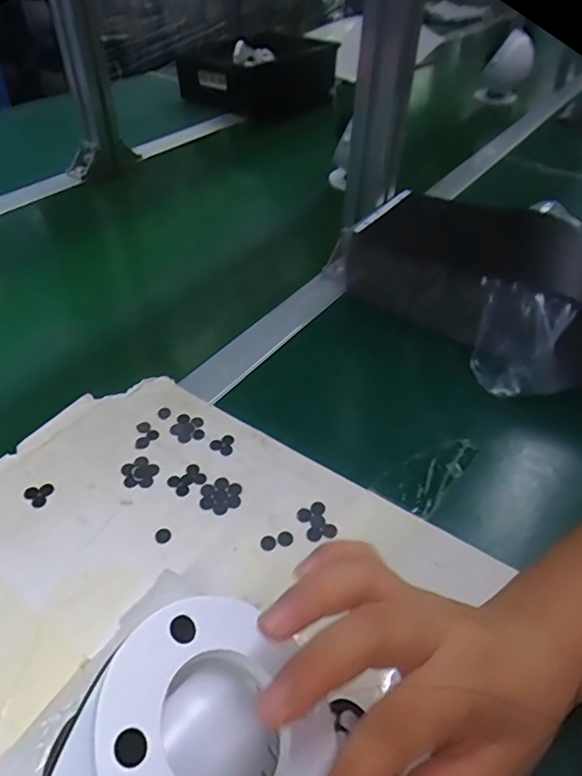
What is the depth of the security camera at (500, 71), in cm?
114.3
